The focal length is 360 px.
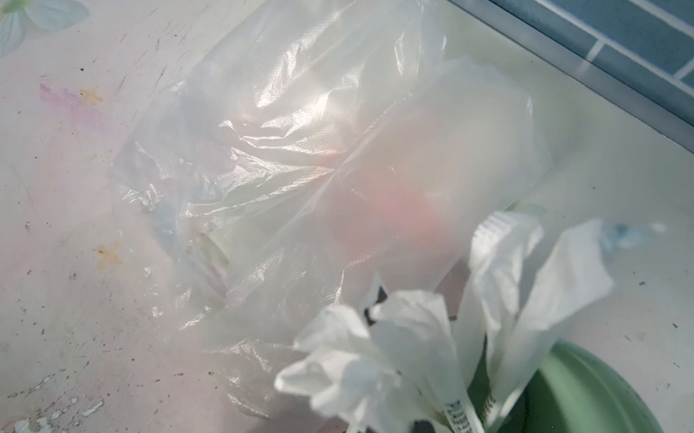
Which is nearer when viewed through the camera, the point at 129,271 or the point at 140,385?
the point at 140,385

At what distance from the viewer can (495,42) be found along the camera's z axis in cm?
30.0

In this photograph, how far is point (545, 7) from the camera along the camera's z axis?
0.296m

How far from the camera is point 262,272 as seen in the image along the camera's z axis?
290 millimetres

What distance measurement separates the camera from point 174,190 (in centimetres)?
31.1

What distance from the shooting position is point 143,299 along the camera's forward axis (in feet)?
0.981

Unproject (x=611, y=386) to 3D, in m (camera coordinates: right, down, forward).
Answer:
(0.084, 0.051, 0.105)

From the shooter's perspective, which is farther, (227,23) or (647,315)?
(227,23)

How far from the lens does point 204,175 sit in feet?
1.023

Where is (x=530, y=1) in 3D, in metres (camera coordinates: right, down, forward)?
(0.159, -0.172, 0.301)

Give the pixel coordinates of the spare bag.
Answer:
(314, 119)

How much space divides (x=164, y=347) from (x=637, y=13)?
1.377 feet

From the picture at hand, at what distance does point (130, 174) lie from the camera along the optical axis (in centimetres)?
31.5

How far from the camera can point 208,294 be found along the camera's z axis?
0.293 meters

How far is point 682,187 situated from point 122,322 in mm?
442

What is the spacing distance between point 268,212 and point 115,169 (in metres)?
0.129

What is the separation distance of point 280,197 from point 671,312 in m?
0.307
